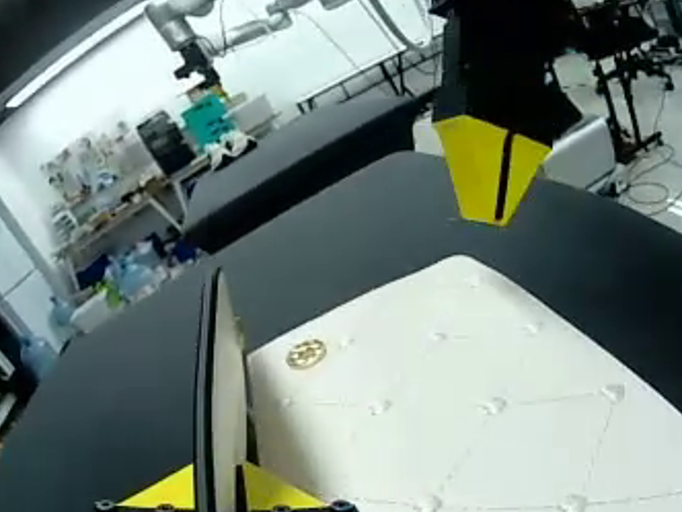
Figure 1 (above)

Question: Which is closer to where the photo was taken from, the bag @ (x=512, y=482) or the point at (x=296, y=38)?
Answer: the bag @ (x=512, y=482)

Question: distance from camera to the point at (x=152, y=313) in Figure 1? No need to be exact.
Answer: about 0.6 m

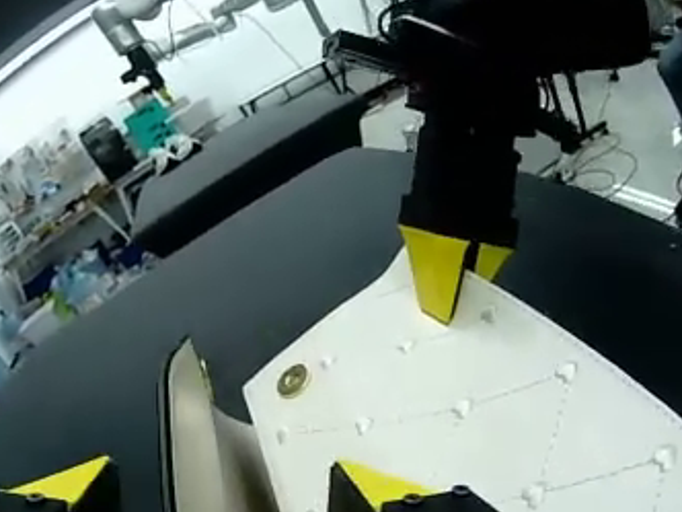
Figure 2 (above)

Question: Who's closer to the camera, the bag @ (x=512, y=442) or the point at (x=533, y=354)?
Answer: the bag @ (x=512, y=442)

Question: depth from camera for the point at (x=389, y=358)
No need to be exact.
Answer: about 0.2 m

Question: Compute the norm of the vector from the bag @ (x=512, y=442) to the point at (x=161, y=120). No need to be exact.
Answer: about 4.7 m

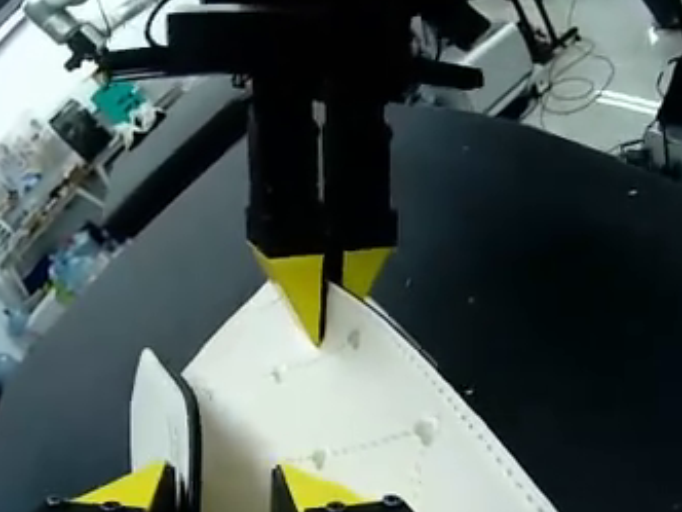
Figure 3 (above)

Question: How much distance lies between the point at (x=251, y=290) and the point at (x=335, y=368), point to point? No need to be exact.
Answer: about 0.2 m

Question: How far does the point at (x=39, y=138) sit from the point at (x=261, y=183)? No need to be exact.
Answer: about 5.1 m

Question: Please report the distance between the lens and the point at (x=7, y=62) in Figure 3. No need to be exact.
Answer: about 3.4 m

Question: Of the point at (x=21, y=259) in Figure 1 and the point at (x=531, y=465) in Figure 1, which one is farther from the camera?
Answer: the point at (x=21, y=259) in Figure 1

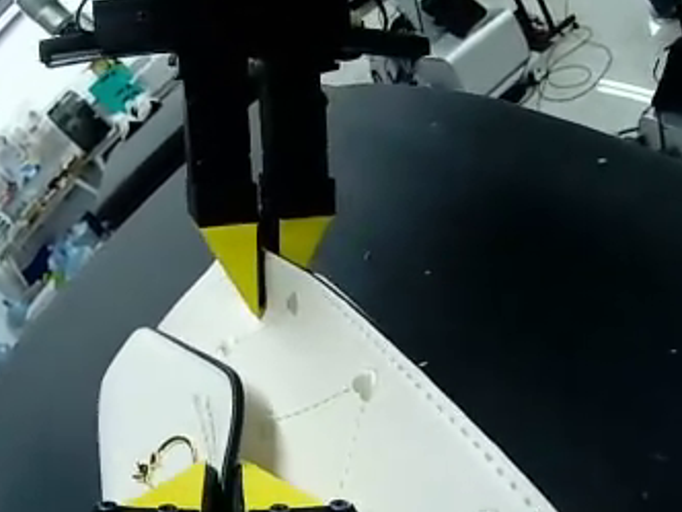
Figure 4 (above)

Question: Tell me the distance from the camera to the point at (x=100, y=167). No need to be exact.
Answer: about 4.0 m

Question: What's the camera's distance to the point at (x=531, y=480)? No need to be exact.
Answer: about 0.1 m

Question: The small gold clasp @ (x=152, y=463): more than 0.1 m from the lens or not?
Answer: yes

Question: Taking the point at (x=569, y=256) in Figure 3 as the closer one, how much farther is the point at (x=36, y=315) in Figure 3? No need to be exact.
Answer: about 3.1 m

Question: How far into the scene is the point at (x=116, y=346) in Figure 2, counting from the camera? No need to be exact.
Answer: about 0.4 m

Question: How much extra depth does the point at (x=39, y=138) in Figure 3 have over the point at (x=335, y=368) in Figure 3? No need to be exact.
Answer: about 3.7 m

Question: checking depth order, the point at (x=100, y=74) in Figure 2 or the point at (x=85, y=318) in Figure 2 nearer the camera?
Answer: the point at (x=85, y=318) in Figure 2

